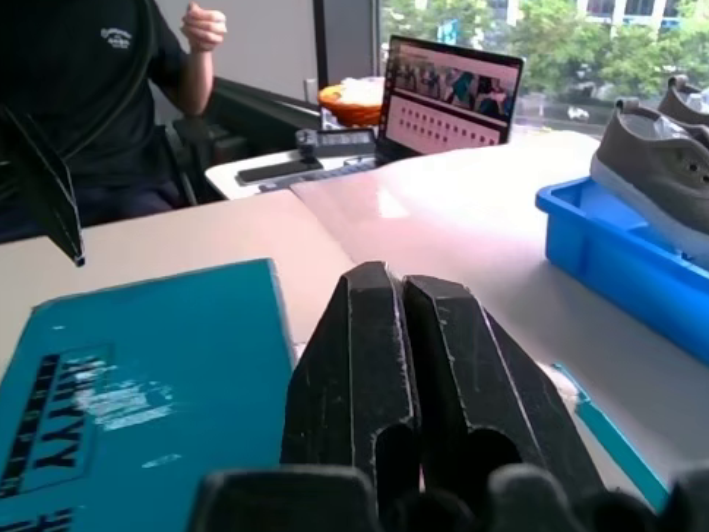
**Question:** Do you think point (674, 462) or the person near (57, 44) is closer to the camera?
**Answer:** Point (674, 462) is closer to the camera.

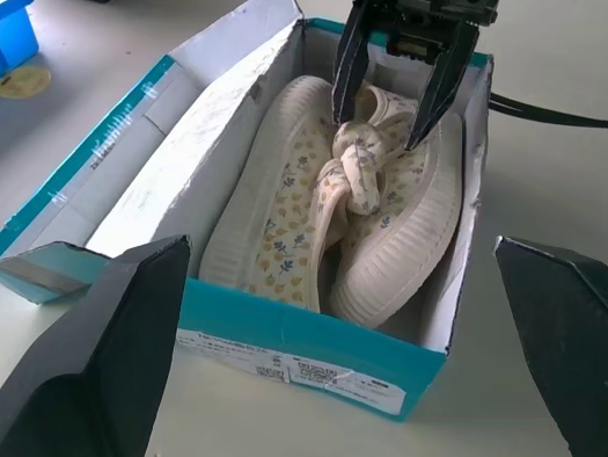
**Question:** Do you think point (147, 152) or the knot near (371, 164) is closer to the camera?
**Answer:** The knot near (371, 164) is closer to the camera.

